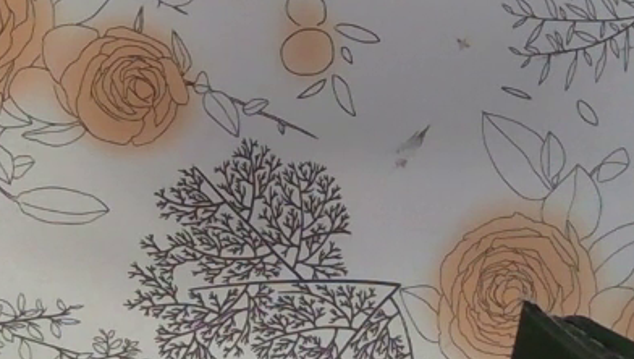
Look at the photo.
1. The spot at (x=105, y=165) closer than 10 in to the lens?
yes
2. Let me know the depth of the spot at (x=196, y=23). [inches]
6.1
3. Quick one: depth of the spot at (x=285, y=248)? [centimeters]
16.6
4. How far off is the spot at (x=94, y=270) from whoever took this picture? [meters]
0.155
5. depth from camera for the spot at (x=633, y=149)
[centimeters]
18.6
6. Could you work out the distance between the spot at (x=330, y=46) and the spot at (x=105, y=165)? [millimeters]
59
